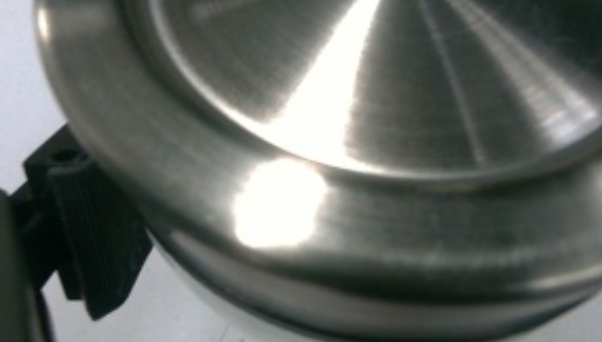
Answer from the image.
Q: Determine whether the point at [315, 283] is located at a distance greater than 80 mm from the camera.
A: No
Q: Which sits in front relative to the camera, the point at [412, 279] or the point at [51, 161]?
A: Should be the point at [412, 279].
Q: Which has the larger distance to the camera, the point at [360, 292] or the point at [51, 201]?
A: Farther: the point at [51, 201]
